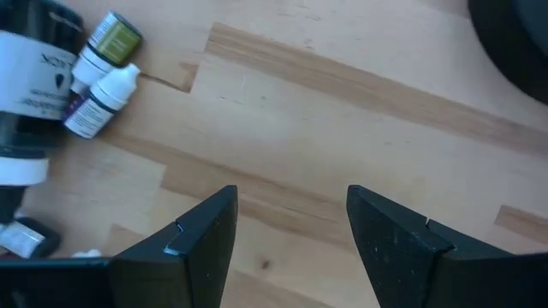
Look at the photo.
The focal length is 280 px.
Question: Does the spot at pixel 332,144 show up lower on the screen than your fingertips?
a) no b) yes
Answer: a

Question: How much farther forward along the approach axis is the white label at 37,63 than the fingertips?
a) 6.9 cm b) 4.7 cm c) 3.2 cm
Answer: b

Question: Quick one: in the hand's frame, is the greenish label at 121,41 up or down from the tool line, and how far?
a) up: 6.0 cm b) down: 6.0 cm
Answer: a

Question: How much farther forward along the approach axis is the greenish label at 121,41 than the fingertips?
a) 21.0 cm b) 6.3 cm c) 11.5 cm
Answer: b

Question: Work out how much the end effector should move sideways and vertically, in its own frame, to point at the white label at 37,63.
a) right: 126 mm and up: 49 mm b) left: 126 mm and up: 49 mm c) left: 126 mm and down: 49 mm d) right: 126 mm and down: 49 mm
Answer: b

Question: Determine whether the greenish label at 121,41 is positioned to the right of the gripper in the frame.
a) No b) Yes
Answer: a

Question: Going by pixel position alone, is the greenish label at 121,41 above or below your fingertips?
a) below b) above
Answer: b

